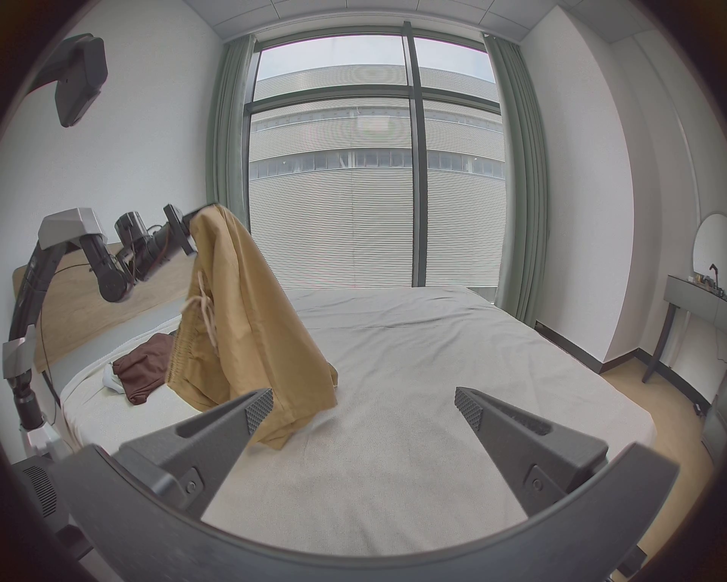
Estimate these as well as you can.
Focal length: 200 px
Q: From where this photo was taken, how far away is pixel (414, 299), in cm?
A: 119.1 cm from the camera.
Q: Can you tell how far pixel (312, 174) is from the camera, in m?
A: The depth is 1.410 m.
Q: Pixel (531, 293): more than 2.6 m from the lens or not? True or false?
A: false
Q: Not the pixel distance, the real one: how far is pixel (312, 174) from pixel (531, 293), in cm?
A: Just about 206.7 cm.
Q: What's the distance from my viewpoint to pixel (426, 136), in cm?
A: 124.2 cm.
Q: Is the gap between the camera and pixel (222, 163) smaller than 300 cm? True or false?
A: true
